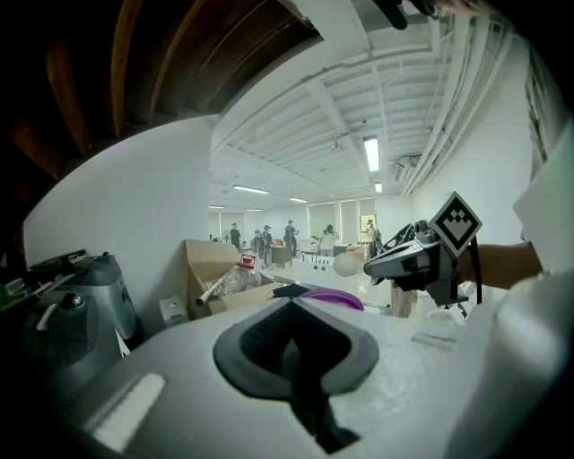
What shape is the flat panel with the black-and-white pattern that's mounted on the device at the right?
A square, tilted like a diamond
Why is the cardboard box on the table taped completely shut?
The cardboard box isn't taped shut; it is open, with things sticking out of it.
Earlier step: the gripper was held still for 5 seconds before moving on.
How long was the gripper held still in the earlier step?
5 seconds
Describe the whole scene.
A wide-angle view shows a large white room with ceiling lights and exposed pipes, where several people stand in the background. Nearby is a pale work surface with a cardboard box and a purple item, and an arm reaches in from the right behind a device with a patterned marker.
Along the viewing direction, how far away is the spot at (346,264) in m? Just the number.
0.24
distance camera pixel (273,129)
In m, please. Just the number.
1.68
